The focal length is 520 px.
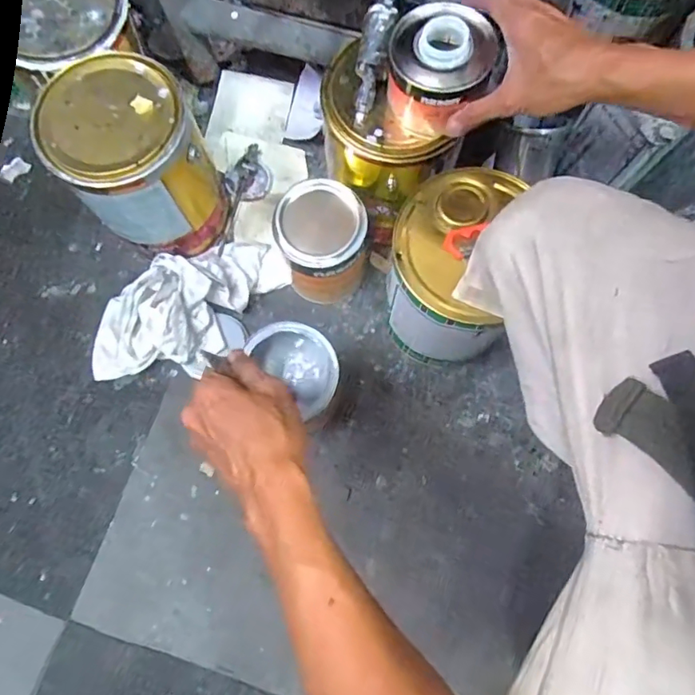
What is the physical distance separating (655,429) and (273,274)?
50.6 centimetres

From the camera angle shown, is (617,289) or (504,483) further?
(504,483)

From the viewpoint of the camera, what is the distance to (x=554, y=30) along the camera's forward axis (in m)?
0.415

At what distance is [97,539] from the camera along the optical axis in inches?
24.37

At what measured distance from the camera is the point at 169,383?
0.663 m

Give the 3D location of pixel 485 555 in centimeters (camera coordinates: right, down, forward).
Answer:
(16.6, 25.0, 62.0)

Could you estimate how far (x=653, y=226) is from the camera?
0.365 metres

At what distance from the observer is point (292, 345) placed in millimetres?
604

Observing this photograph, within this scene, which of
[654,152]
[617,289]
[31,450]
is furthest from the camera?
[31,450]

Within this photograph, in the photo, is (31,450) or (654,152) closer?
(654,152)

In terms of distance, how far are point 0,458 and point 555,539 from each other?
68.9 centimetres

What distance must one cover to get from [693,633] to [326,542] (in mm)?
216

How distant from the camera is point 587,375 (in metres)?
0.331

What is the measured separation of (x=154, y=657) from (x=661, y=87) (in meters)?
0.730

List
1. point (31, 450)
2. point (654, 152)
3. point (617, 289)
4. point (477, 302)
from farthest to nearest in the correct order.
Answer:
1. point (31, 450)
2. point (654, 152)
3. point (477, 302)
4. point (617, 289)

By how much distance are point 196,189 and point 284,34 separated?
219 mm

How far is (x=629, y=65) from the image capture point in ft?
1.237

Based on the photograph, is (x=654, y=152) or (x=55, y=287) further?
(x=55, y=287)

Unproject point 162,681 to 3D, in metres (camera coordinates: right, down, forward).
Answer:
(-0.209, 0.377, 0.582)

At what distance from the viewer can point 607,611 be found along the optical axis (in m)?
0.289

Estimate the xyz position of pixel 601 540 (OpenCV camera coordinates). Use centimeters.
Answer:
(15.2, 11.5, 30.8)

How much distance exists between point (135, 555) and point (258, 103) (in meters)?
0.641

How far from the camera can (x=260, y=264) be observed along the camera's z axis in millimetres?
699
